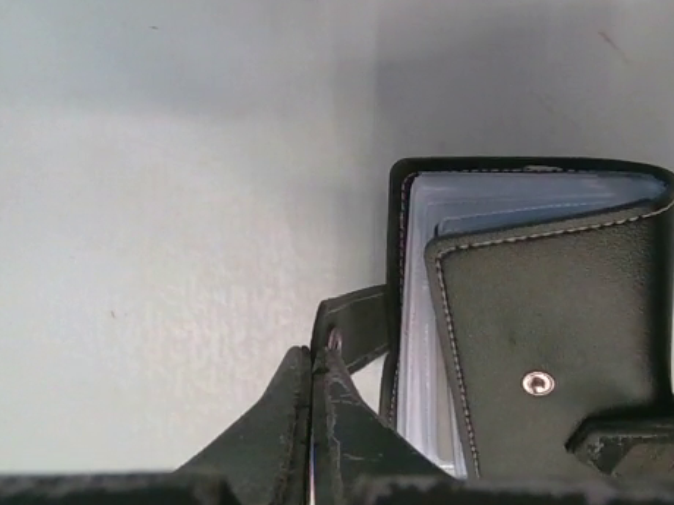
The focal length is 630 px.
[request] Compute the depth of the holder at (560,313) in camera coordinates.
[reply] 18 cm.
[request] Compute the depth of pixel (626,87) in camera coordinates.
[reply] 22 cm.
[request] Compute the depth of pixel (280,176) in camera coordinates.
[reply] 21 cm.
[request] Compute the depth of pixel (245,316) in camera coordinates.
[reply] 23 cm.
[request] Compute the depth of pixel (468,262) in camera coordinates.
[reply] 17 cm.
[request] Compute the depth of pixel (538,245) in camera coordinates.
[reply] 17 cm.
